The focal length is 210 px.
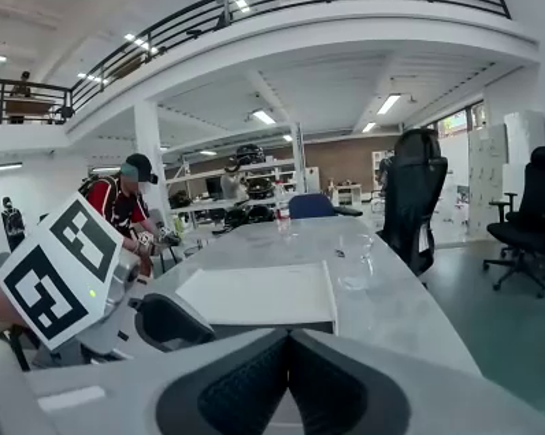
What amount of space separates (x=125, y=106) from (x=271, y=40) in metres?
2.31

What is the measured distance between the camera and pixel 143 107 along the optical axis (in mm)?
2510

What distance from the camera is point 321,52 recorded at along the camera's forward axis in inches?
75.27

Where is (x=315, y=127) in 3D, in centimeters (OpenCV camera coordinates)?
(94.8, -204.4, 444.5)

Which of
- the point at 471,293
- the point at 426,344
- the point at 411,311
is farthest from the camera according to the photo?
the point at 471,293

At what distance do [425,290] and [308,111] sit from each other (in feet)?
15.76

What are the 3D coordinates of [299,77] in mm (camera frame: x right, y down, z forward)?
(386, -2239, 2951)

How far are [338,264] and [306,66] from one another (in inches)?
123.89

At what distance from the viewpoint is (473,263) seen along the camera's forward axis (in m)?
1.55

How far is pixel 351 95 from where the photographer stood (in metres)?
3.56

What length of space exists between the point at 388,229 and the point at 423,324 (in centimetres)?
89.3

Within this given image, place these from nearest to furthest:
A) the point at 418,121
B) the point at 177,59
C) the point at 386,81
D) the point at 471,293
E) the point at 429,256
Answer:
the point at 429,256 < the point at 471,293 < the point at 177,59 < the point at 386,81 < the point at 418,121

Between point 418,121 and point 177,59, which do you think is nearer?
point 177,59

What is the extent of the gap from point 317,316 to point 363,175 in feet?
16.38

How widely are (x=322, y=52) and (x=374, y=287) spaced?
251.5cm

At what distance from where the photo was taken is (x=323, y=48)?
6.005 ft

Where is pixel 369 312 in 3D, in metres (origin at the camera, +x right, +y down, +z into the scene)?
(0.163, 0.162, 0.309)

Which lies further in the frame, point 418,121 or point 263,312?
point 418,121

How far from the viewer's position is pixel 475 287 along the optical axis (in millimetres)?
1177

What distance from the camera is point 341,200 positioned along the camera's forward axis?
4.78 metres

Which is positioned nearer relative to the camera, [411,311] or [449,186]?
[411,311]

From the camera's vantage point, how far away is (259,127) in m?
2.30

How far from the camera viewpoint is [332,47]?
5.899ft
